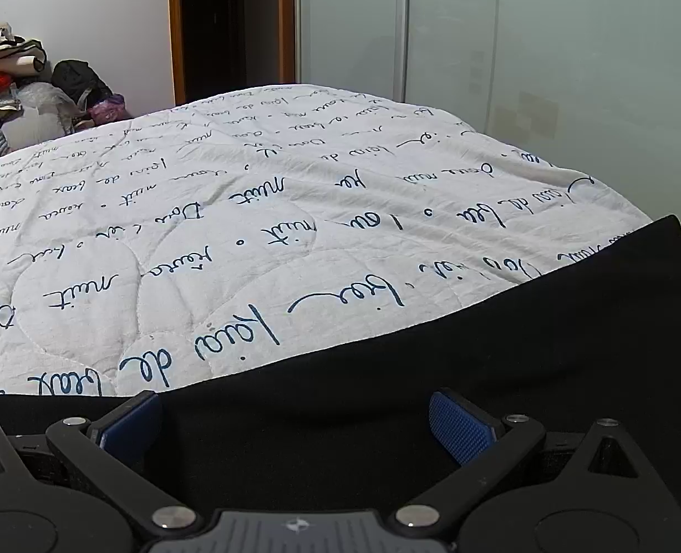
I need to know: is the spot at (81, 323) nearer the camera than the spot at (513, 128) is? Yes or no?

yes

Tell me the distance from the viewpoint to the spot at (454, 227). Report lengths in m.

around 0.252 metres

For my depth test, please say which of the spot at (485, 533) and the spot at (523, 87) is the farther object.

the spot at (523, 87)

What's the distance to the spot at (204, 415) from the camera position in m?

around 0.128 metres

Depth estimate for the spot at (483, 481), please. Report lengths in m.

around 0.068 metres

